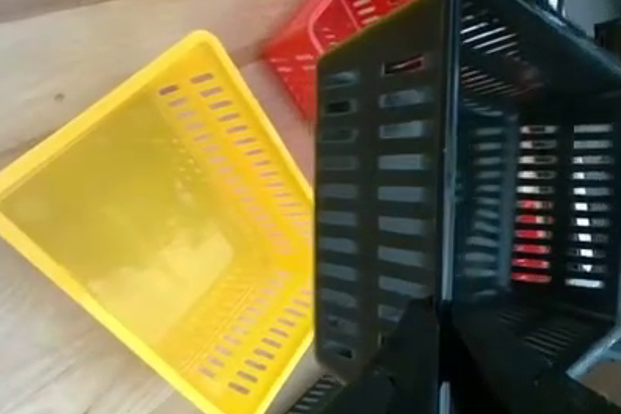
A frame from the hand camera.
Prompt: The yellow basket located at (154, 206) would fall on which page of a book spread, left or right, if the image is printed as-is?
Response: left

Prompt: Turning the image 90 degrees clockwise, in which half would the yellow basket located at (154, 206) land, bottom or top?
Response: top

